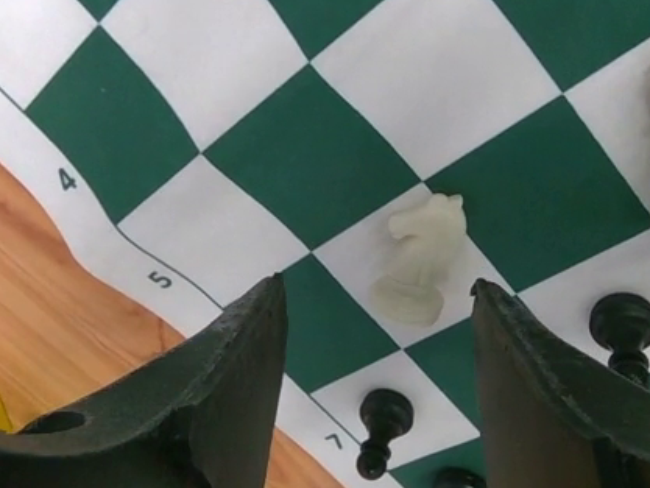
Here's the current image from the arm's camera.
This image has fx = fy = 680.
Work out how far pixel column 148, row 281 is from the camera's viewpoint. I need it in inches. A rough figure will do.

roughly 8 inches

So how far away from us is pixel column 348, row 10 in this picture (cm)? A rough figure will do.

roughly 13 centimetres

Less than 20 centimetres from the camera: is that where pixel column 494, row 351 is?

yep

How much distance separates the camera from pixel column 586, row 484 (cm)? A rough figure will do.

roughly 6 centimetres

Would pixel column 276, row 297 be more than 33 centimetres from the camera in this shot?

nope

